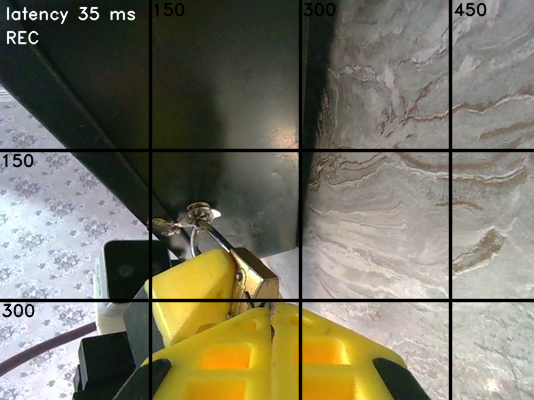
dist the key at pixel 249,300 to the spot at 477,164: 0.09 m
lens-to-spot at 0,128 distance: 0.73 m
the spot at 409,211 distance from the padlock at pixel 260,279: 0.06 m
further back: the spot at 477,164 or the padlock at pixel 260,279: The padlock at pixel 260,279
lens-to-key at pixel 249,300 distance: 0.13 m
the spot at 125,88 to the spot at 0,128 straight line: 0.86 m
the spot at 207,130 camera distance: 0.13 m
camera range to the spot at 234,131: 0.13 m
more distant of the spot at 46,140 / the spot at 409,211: The spot at 46,140
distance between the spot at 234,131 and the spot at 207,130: 0.01 m
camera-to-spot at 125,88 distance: 0.10 m
